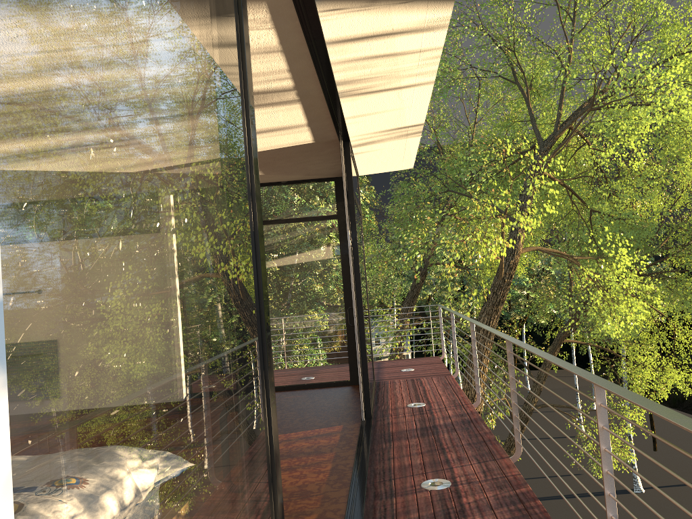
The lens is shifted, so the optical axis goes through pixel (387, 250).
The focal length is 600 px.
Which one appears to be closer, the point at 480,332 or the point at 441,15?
the point at 441,15

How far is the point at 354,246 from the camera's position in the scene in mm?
5328

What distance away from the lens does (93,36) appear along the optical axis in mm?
494

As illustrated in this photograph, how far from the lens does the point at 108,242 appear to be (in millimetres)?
490

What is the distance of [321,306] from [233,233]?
6266mm

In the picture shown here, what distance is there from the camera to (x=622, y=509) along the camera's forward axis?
26895 millimetres

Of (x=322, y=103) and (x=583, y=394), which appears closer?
(x=583, y=394)

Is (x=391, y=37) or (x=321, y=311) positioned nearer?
(x=391, y=37)

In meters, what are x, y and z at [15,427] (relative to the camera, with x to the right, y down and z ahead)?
(-0.22, 0.10, 0.35)

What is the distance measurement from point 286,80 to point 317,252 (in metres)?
3.70

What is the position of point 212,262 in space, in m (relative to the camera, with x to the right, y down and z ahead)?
(-0.23, 0.02, 0.78)

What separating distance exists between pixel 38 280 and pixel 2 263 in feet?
0.12

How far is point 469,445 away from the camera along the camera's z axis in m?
4.20

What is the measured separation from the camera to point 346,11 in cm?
289

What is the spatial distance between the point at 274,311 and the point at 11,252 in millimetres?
6872

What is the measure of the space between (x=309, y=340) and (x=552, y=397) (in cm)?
5810

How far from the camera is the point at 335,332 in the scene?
710 centimetres

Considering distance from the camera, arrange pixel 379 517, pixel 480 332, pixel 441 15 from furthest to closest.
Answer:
pixel 480 332, pixel 441 15, pixel 379 517

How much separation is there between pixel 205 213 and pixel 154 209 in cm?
17

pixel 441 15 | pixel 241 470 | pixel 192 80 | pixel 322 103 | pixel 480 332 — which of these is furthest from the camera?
pixel 480 332

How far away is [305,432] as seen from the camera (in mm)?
4987

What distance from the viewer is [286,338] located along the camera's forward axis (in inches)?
279

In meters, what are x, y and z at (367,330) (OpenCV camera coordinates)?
(-0.21, 0.84, 6.27)
